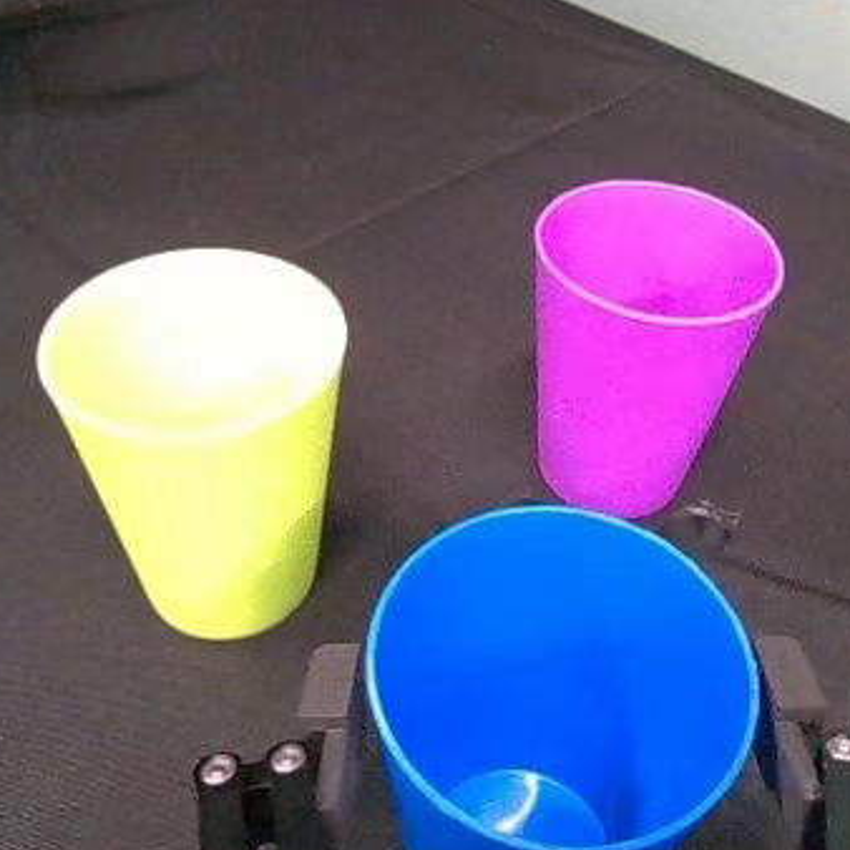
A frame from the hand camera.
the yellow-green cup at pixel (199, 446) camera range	0.189 m
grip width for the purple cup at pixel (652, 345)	0.055 m
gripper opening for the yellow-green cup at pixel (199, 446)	0.059 m
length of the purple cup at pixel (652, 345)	0.094 m
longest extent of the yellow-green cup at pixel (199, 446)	0.091 m
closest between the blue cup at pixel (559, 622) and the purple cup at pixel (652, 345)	the blue cup
